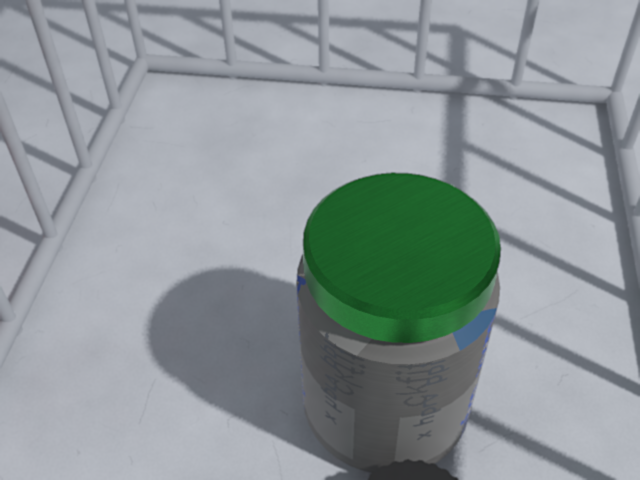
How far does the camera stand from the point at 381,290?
0.695 ft

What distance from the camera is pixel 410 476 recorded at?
24.9cm

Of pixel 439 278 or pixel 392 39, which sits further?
pixel 392 39

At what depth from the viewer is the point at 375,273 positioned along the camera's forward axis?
216mm

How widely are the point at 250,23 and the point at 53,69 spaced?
0.176 metres

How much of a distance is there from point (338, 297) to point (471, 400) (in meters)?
0.080

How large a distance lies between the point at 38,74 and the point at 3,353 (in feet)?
0.669

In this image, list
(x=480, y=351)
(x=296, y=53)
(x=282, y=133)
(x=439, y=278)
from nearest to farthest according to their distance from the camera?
(x=439, y=278) < (x=480, y=351) < (x=282, y=133) < (x=296, y=53)

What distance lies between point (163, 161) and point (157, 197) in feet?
0.087

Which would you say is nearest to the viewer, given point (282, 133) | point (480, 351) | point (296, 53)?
point (480, 351)

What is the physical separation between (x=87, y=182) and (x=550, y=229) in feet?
0.735

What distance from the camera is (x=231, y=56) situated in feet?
1.411

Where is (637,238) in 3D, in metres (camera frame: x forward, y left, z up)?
(0.342, -0.142, 0.001)

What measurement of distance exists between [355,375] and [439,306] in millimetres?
38

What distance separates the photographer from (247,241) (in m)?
0.357

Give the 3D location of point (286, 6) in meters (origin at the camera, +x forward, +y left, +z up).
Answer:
(0.494, 0.022, 0.151)

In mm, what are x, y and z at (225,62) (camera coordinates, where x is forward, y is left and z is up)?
(436, 54, 101)

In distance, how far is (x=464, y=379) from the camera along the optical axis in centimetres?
23.9

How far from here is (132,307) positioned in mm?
332

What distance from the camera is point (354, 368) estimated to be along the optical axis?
0.227m

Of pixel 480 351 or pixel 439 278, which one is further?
pixel 480 351

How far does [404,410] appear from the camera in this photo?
0.239 metres
